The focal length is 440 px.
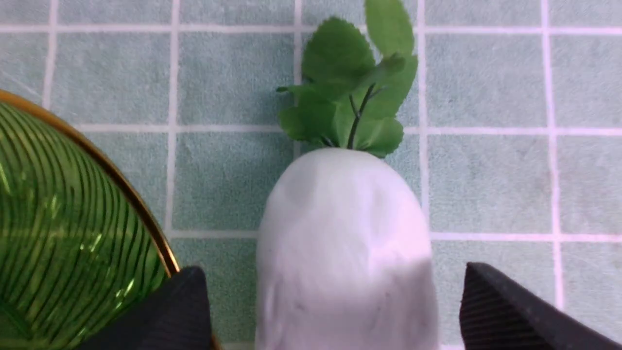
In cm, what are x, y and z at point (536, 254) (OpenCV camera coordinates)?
(7.8, 2.6, 16.0)

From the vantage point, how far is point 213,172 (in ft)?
0.544

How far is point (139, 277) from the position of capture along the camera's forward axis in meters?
0.150

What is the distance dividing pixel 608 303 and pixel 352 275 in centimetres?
10.9

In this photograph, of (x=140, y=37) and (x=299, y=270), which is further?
(x=140, y=37)

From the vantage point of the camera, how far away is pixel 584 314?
15.8 cm

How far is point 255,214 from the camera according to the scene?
0.163m

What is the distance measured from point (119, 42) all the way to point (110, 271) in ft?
0.288

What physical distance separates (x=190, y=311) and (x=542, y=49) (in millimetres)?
154

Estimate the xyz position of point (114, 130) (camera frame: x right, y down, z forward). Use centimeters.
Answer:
(-7.8, -2.0, 16.8)

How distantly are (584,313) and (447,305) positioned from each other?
0.161 ft

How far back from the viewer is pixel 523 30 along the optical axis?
0.551 ft

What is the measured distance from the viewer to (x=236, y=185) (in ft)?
0.541

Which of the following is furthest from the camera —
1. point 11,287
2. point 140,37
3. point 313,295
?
point 140,37

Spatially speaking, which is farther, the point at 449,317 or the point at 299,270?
the point at 449,317

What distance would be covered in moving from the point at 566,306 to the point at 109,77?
0.621 ft

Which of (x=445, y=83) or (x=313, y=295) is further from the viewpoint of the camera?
(x=445, y=83)

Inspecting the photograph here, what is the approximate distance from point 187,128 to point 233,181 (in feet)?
0.089

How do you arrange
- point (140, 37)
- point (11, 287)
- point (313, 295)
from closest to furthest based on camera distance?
point (313, 295) → point (11, 287) → point (140, 37)

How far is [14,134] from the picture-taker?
0.139m

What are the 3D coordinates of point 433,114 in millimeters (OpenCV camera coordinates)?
(42, -25, 165)

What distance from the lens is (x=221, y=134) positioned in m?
0.166

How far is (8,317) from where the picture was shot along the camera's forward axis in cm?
15.2
